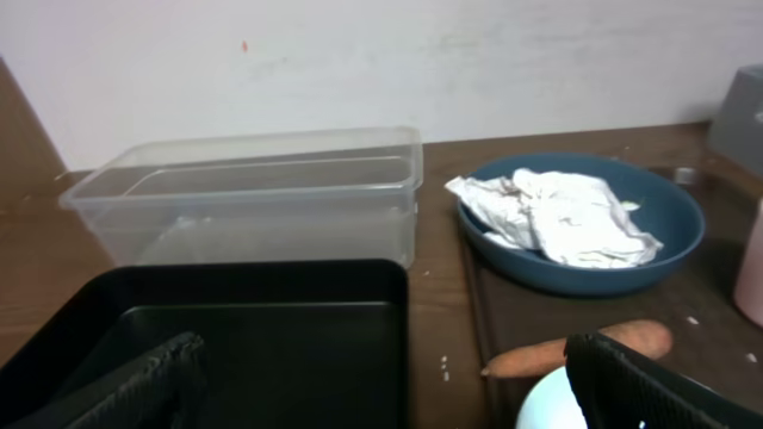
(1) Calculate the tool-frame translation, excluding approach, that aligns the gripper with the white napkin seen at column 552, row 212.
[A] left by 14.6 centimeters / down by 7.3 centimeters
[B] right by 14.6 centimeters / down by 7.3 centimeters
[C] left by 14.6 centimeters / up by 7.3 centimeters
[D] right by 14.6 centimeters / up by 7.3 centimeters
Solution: B
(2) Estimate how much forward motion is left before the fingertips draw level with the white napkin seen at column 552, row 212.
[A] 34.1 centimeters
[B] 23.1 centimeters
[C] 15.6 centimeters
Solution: B
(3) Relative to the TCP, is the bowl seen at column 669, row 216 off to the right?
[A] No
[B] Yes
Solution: B
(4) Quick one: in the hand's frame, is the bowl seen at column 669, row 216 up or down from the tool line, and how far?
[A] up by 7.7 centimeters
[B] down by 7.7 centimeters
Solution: B
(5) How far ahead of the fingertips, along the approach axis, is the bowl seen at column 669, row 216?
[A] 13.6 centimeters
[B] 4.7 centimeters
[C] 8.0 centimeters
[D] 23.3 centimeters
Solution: D
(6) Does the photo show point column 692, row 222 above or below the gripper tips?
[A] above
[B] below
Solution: A
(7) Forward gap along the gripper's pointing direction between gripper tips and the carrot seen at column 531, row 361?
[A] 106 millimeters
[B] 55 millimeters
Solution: A
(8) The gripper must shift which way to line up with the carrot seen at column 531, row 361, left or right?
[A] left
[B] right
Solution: B
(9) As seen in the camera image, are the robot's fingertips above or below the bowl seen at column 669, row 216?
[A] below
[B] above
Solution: A
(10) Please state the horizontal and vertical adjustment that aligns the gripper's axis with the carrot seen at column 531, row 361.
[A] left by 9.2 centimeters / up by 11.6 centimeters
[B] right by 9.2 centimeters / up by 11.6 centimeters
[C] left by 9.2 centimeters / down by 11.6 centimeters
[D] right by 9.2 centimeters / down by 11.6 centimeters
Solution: D
